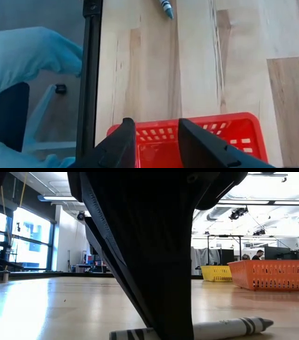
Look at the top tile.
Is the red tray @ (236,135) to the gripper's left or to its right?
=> Right.
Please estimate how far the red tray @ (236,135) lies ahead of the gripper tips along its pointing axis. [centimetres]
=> 4.6 cm.
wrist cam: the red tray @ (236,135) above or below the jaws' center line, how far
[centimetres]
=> Down 3.5 cm.
